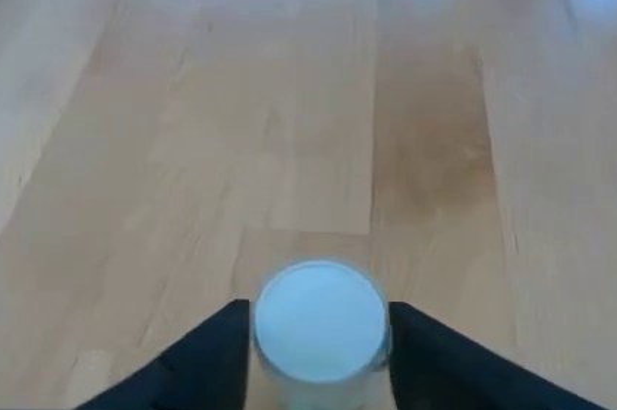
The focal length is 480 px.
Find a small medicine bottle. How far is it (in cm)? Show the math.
Pixel: (317, 325)
Edge pixels: (266, 368), (387, 310)
Apparent size = sqrt((387 - 266)**2 + (368 - 310)**2) = 134 px
True size ~ 2.7 cm
Depth = focal length * true size / apparent size = 480 * 2.7 / 134 = 9.7 cm
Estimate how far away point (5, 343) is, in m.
0.161
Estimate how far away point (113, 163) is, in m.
0.201
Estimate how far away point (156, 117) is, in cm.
21.3
